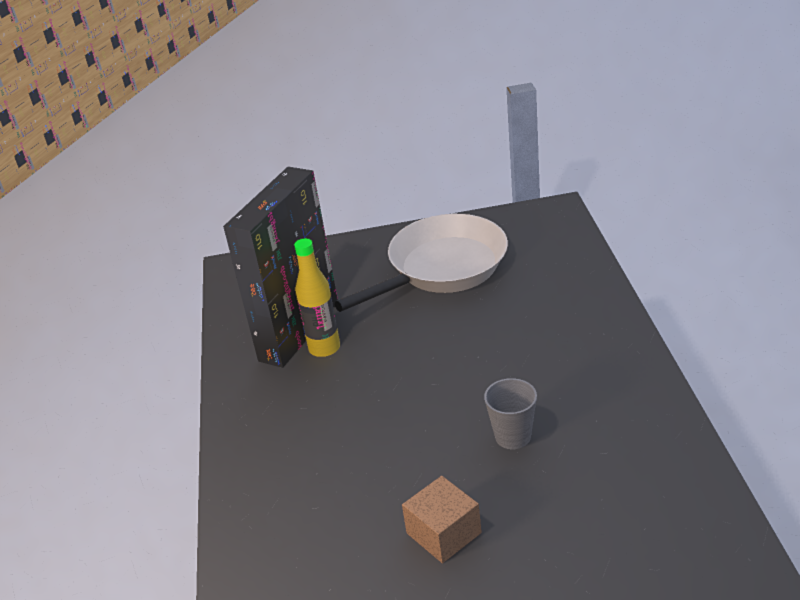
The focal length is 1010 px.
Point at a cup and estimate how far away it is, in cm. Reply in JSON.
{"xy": [510, 401], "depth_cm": 163.3}
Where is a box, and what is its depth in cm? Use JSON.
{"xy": [442, 518], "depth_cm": 143.2}
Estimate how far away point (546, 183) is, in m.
3.571
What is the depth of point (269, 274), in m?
1.739
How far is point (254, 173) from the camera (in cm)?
387.2
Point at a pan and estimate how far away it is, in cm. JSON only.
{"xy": [439, 256], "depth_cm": 206.3}
